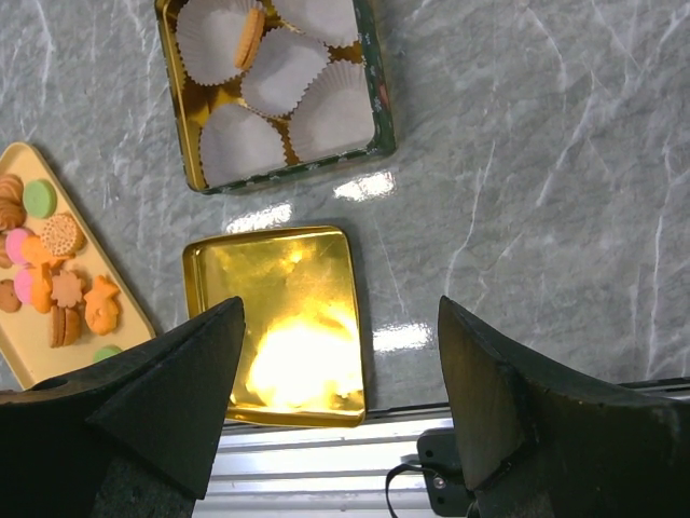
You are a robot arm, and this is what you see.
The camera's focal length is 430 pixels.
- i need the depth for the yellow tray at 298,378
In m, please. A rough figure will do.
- 0.39 m
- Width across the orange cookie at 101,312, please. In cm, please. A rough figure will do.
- 3 cm
